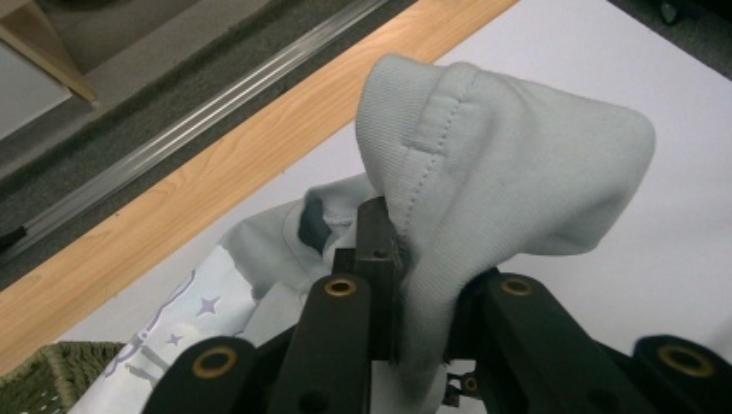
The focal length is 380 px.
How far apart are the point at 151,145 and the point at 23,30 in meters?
0.51

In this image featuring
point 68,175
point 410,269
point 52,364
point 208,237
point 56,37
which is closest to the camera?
point 410,269

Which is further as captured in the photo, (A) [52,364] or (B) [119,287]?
(B) [119,287]

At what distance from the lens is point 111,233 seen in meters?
0.39

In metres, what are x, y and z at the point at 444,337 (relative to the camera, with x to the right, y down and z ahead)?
(0.018, 0.030, 0.084)

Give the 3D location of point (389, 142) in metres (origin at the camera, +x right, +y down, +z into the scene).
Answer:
(0.006, -0.016, 0.092)

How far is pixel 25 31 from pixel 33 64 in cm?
16.9

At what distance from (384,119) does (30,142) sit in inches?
60.13

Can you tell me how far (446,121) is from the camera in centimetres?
8.6

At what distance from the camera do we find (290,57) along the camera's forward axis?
122.4 centimetres

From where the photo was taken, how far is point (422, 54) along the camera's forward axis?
43.8 centimetres

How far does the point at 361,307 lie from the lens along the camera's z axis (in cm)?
6.6

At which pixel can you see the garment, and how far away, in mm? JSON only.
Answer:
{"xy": [482, 163], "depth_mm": 81}

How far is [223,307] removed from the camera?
0.22 metres

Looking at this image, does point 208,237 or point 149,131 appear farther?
point 149,131

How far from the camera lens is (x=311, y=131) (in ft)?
1.36

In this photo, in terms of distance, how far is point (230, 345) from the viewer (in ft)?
0.20

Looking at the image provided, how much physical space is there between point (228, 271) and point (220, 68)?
3.950 feet
